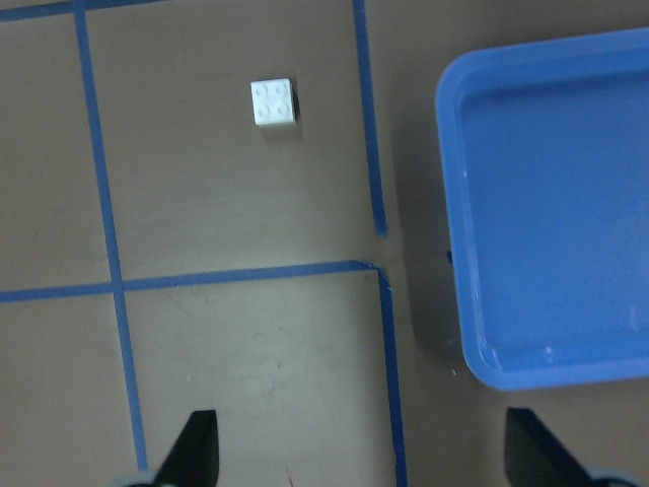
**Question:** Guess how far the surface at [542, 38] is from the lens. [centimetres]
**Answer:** 38.8cm

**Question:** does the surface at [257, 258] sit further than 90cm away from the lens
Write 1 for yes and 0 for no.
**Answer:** 0

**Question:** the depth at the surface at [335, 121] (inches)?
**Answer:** 15.9in

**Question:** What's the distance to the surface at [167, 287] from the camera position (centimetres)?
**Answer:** 42.7cm

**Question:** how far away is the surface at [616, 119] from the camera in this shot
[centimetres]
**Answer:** 39.0cm

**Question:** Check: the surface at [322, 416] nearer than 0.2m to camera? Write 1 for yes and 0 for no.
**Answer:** 0

